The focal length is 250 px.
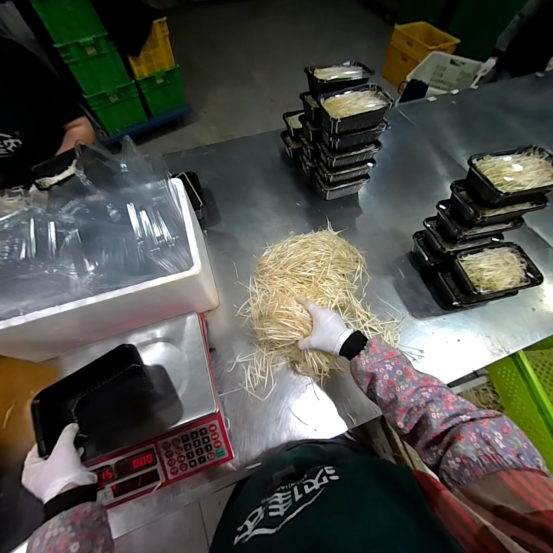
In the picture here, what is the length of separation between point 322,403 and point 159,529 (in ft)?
3.607

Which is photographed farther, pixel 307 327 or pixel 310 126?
pixel 310 126

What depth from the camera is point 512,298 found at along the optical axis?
0.705 m

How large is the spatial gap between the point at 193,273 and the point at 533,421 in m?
0.974

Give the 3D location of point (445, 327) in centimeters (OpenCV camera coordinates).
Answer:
(45.2, 13.6, 66.9)

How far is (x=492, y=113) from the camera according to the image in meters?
1.180

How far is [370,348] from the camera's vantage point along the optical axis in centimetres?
42.6

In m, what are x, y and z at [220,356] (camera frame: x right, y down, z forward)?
(-0.144, 0.205, 0.640)

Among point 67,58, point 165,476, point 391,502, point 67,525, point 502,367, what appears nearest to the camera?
point 391,502

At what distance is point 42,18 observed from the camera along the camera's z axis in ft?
5.014

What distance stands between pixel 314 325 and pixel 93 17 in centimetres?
249.1

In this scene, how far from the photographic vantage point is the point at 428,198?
901mm

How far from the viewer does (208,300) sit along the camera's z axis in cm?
63.8

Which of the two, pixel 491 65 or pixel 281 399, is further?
pixel 491 65

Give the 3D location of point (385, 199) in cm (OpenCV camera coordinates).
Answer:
(39.1, -27.4, 89.4)

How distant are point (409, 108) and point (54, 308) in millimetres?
1498

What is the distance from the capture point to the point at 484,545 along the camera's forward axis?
0.190 m

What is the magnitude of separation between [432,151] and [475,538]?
134.5cm

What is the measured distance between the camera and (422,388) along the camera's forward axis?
375 mm

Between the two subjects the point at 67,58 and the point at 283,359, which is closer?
the point at 283,359

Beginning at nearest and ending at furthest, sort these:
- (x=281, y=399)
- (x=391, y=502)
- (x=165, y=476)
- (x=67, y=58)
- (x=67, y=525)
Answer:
1. (x=391, y=502)
2. (x=67, y=525)
3. (x=165, y=476)
4. (x=281, y=399)
5. (x=67, y=58)

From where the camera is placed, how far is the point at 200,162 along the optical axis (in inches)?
39.50

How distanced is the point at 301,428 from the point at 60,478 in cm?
41.6
